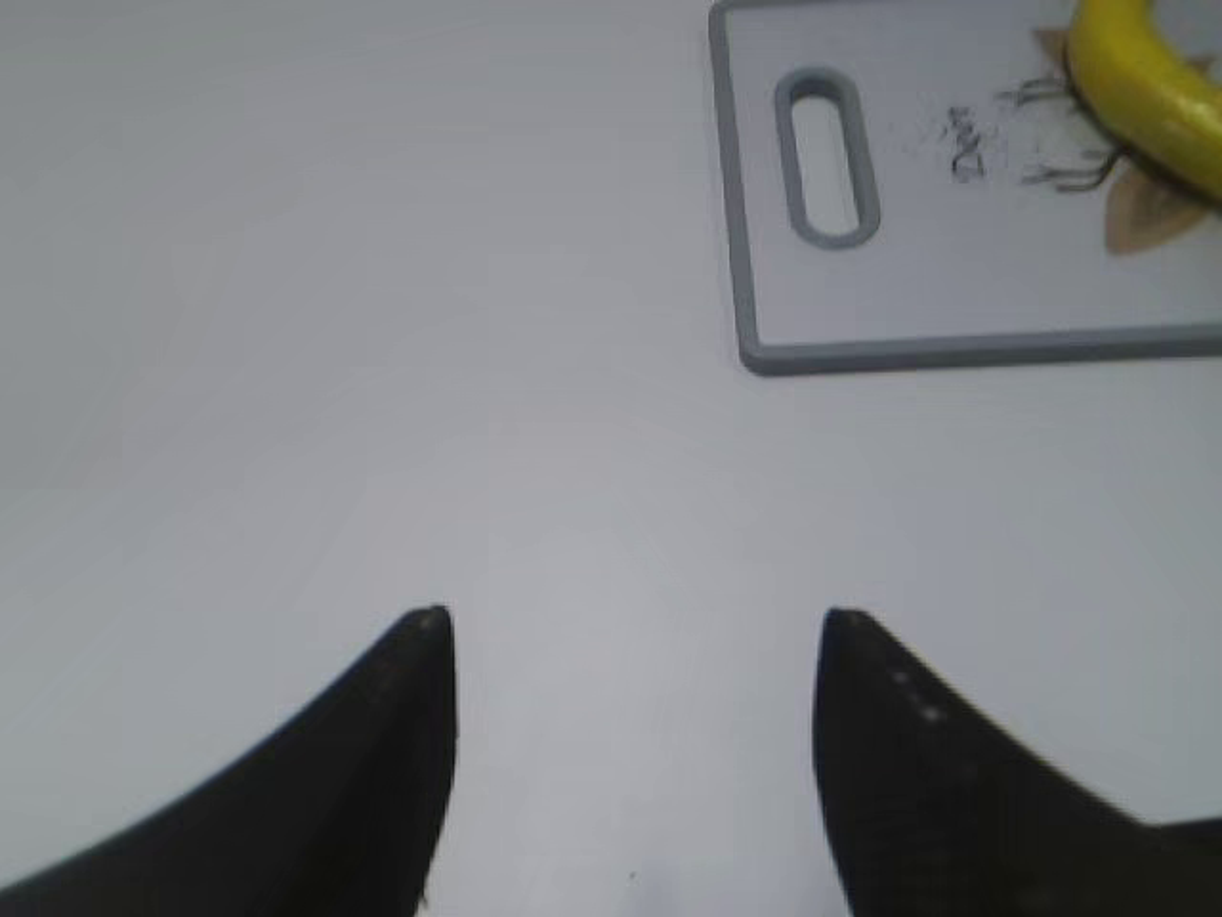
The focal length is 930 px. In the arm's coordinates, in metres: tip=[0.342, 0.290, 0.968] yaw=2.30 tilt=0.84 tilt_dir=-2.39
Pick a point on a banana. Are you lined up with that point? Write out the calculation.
Banana: pixel (1142, 90)
Going straight down, the gripper lands at: (638, 835)
Gap right in the picture ≈ 0.215 m
Gap up in the picture ≈ 0.292 m
Picture right, in the arm's axes = (cos(yaw), sin(yaw)) = (cos(2.30), sin(2.30)) = (-0.666, 0.746)
Picture up, in the arm's axes = (-sin(yaw), cos(yaw)) = (-0.746, -0.666)
Move = gap right × picture right + gap up × picture up = 0.215 × (-0.666, 0.746) + 0.292 × (-0.746, -0.666) = (-0.361, -0.034) m
Goal = tip + move = (0.342, 0.290) + (-0.361, -0.034) = (-0.019, 0.256) m
Length of the move = √((-0.361)² + (-0.034)²) = 0.363 m
Lined up (within 0.02 m)? 0.363 ≥ 0.02, so no
